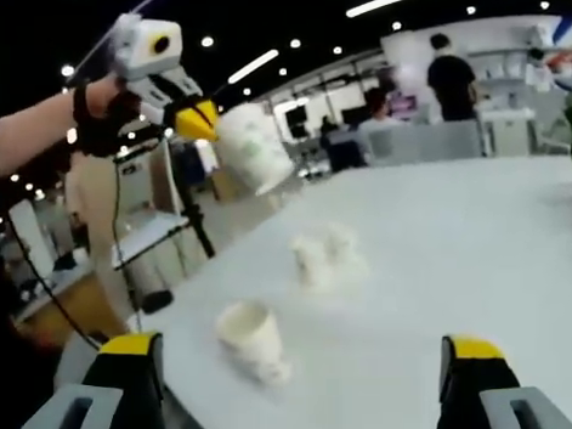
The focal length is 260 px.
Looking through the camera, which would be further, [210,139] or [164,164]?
[164,164]

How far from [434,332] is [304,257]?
0.869ft

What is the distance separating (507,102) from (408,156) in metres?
4.143

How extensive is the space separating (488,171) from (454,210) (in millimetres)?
361

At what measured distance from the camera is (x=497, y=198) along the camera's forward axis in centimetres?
51.1

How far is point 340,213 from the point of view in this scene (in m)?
0.792

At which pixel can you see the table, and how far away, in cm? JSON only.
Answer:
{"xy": [505, 244], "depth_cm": 35.1}

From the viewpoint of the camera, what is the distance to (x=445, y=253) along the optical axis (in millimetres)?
414

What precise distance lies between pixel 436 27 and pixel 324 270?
5.334m

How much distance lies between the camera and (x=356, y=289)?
0.421 meters

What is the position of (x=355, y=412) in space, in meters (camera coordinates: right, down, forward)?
(0.072, 0.214, 0.211)

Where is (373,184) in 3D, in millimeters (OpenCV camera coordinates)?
(344, -122, 975)

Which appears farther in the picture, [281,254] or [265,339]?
[281,254]

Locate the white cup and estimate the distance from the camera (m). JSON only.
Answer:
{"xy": [254, 147], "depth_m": 0.252}

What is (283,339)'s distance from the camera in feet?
1.199

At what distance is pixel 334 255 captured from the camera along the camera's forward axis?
48.8 cm

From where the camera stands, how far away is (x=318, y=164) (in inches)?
214.98

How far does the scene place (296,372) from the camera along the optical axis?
29.5cm

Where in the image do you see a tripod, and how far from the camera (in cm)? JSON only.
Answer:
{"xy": [202, 237], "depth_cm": 91.0}

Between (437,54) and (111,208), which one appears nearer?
(111,208)
